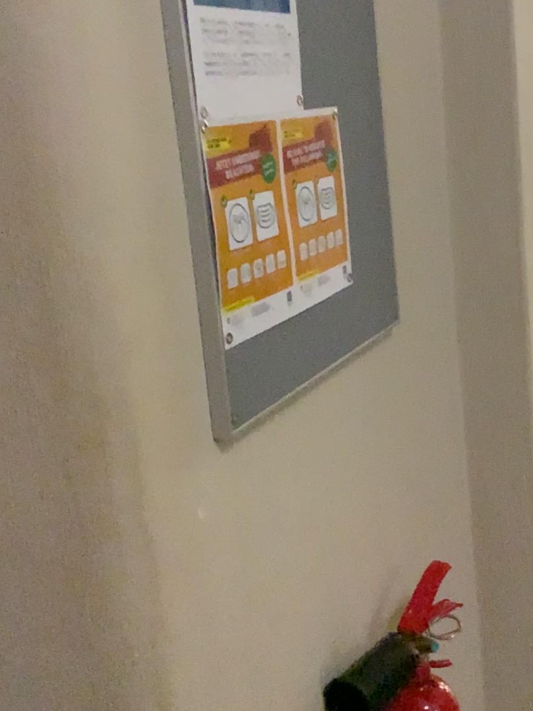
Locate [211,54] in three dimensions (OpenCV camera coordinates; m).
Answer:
(-0.05, -0.27, 0.86)

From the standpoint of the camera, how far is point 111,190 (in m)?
0.77

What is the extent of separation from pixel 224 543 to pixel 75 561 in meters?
0.17

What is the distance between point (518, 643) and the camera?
164cm

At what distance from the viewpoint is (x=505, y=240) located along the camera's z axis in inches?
58.1

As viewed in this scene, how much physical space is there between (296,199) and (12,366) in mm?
369

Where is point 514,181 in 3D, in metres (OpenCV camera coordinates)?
(0.39, -0.27, 1.46)

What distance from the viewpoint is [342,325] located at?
1119mm

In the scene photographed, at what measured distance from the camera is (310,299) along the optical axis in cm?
105

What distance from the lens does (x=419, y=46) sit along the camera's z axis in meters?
1.35

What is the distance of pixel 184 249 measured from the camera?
2.80 ft

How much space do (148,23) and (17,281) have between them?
0.80 feet

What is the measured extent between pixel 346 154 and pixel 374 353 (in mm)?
281

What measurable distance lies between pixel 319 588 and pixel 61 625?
0.38m

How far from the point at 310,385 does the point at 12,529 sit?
390 mm

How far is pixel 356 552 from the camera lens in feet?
4.04

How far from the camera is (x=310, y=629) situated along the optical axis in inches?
44.2

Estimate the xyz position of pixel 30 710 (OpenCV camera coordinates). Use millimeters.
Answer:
(-206, 309, 878)
